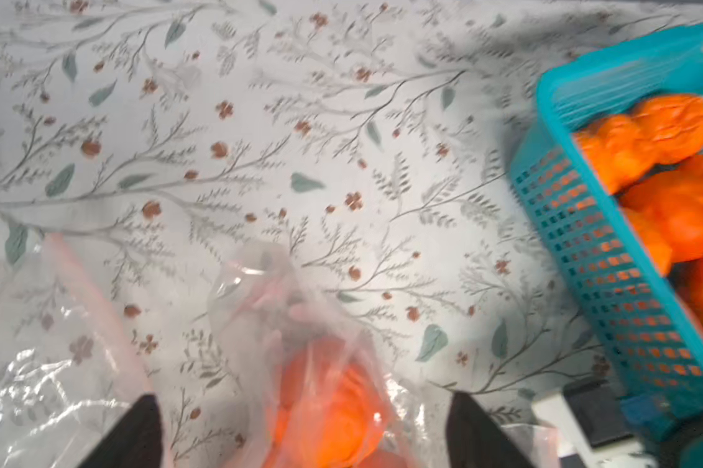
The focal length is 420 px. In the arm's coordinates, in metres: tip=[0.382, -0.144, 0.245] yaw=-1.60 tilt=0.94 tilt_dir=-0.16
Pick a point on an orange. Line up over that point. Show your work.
Orange: at (328, 419)
Where the gripper would land: (247, 404)
Error right in the image ≈ 0.046 m
Error up in the image ≈ -0.008 m
Image right, in the arm's axes = (cos(yaw), sin(yaw)) = (cos(-1.60), sin(-1.60)) = (-0.029, -1.000)
Image up, in the arm's axes = (-sin(yaw), cos(yaw)) = (1.000, -0.029)
Move = error right * image right + error up * image up = 0.046 * (-0.029, -1.000) + (-0.008) * (1.000, -0.029) = (-0.009, -0.046) m
New position = tip + move = (0.382, -0.144) + (-0.009, -0.046) = (0.373, -0.190) m
Distance to move = sqrt((-0.009)^2 + (-0.046)^2) = 0.047 m
Already lined up (within 0.02 m)? 0.047 >= 0.02, so no
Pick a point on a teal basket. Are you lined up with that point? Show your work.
Teal basket: at (610, 294)
Where the gripper would land: (247, 404)
Error right in the image ≈ 0.273 m
Error up in the image ≈ 0.069 m
Image right, in the arm's axes = (cos(yaw), sin(yaw)) = (cos(-1.60), sin(-1.60)) = (-0.029, -1.000)
Image up, in the arm's axes = (-sin(yaw), cos(yaw)) = (1.000, -0.029)
Move = error right * image right + error up * image up = 0.273 * (-0.029, -1.000) + 0.069 * (1.000, -0.029) = (0.061, -0.275) m
New position = tip + move = (0.382, -0.144) + (0.061, -0.275) = (0.443, -0.419) m
Distance to move = sqrt(0.061^2 + (-0.275)^2) = 0.282 m
Lined up (within 0.02 m)? 0.282 >= 0.02, so no
